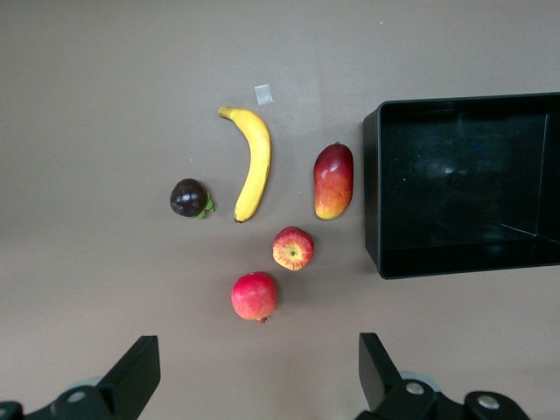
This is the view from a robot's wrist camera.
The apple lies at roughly 54.1 centimetres from the camera.
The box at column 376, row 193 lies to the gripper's right.
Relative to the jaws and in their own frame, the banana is 3.9 centimetres to the left, 11.2 centimetres up and 39.1 centimetres forward.
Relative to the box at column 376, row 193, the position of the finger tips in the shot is lower.
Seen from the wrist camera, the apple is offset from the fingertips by 2.7 centimetres to the right.
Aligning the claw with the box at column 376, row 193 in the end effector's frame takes 14.6 centimetres to the right and 6.2 centimetres up.
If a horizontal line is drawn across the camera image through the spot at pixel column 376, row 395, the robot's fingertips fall above it.
